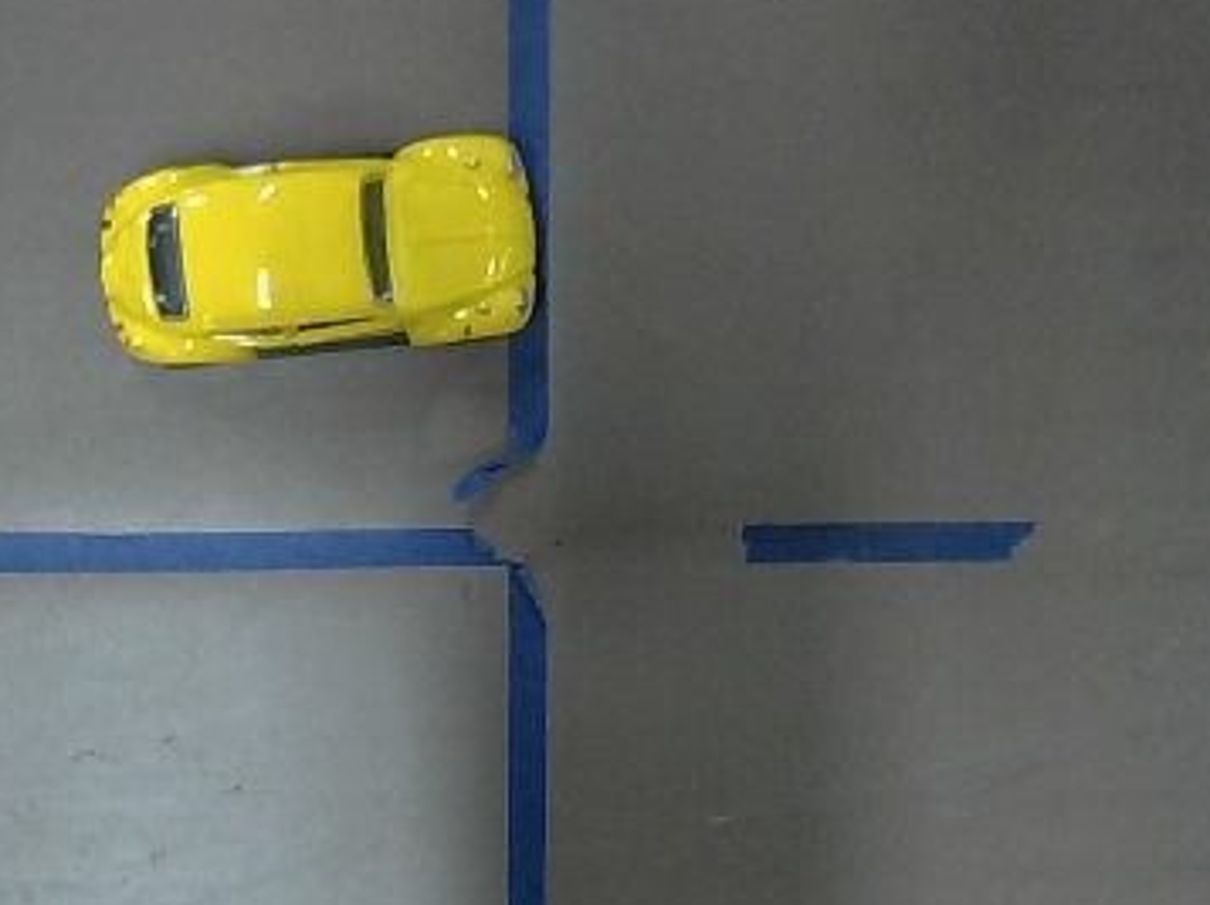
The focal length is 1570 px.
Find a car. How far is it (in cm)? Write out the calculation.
Location: (299, 255)
Opposite edges: (102, 279), (533, 229)
Apparent span = √((533 − 102)² + (279 − 229)²) = 434 px
Actual span ≈ 10.6 cm
Distance from the camera = focal length × actual span / apparent span = 1570 × 10.6 / 434 = 38.3 cm
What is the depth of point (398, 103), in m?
0.395
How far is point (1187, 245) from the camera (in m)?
0.395
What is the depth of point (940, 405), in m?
0.404
